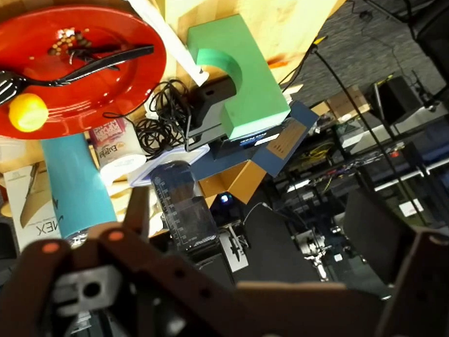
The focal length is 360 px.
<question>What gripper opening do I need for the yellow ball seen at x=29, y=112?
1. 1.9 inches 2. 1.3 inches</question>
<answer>1</answer>
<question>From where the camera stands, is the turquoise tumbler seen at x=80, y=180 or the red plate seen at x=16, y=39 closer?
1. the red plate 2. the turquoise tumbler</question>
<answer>1</answer>
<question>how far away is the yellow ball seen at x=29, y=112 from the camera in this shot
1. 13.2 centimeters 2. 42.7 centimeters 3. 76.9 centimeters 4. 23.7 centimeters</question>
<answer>2</answer>
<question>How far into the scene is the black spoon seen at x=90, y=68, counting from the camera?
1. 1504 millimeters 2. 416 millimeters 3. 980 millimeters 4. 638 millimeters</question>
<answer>2</answer>
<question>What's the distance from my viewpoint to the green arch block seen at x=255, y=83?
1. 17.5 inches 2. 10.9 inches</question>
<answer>1</answer>
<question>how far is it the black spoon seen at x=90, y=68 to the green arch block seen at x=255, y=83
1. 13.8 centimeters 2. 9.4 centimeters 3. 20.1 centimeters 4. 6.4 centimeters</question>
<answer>3</answer>
